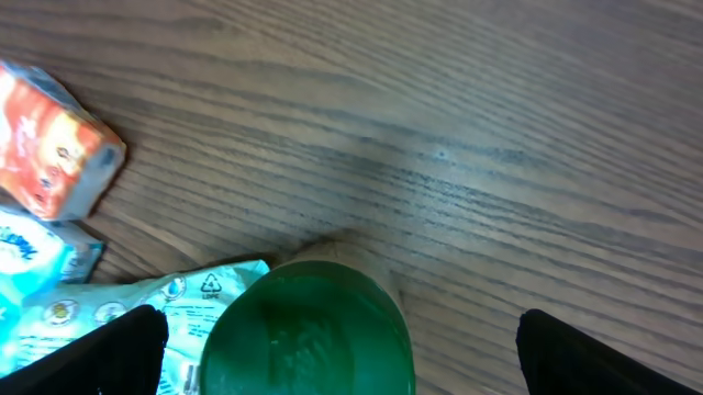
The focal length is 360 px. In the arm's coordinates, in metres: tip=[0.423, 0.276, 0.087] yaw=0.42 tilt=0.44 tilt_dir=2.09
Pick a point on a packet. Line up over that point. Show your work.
Packet: pixel (62, 151)
Where the gripper would land: (349, 316)
Gap right in the image: about -0.138 m
Gap up in the image: about 0.055 m
Image right, in the arm's axes = (cos(yaw), sin(yaw)) = (cos(0.42), sin(0.42)) = (0.913, 0.408)
Image up, in the arm's axes = (-sin(yaw), cos(yaw)) = (-0.408, 0.913)
Move = gap right * image right + gap up * image up = -0.138 * (0.913, 0.408) + 0.055 * (-0.408, 0.913) = (-0.148, -0.006) m
Target = tip + move = (0.423, 0.276) + (-0.148, -0.006) = (0.275, 0.270) m
Distance to move = sqrt((-0.148)^2 + (-0.006)^2) = 0.148 m
Already lined up (within 0.02 m)? 0.148 >= 0.02, so no
